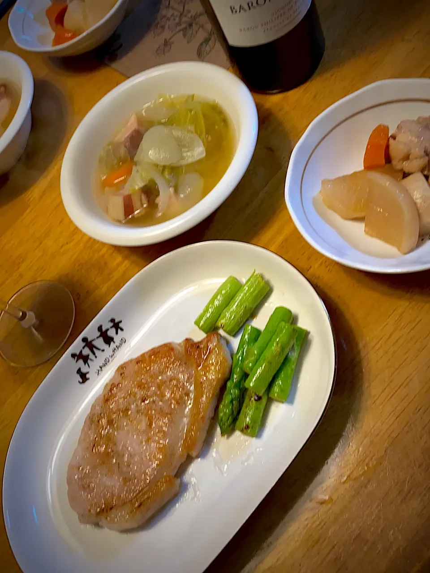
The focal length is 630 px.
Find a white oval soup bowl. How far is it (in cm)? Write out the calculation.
Pixel: (119, 117)
Opposite edges: (69, 215), (239, 81)
Size in pixels = sqrt((239 - 69)^2 + (215 - 81)^2) = 216 px
Physical size: about 15.8 cm
Distance from the camera = focal length * physical size / size in pixels = 630 * 15.8 / 216 = 46.1 cm
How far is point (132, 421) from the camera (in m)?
0.415
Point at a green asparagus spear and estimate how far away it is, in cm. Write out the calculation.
Pixel: (236, 382)
Opposite edges: (222, 434), (250, 324)
Size in pixels = sqrt((250 - 222)^2 + (434 - 324)^2) = 114 px
Physical size: about 7.2 cm
Distance from the camera = focal length * physical size / size in pixels = 630 * 7.2 / 114 = 39.8 cm
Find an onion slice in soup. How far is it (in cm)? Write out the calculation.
Pixel: (170, 147)
Opposite edges: (139, 147), (204, 147)
Size in pixels = 204 - 139 = 65 px
Physical size: about 4.9 cm
Distance from the camera = focal length * physical size / size in pixels = 630 * 4.9 / 65 = 47.5 cm
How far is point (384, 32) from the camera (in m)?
0.455
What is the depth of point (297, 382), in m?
0.391
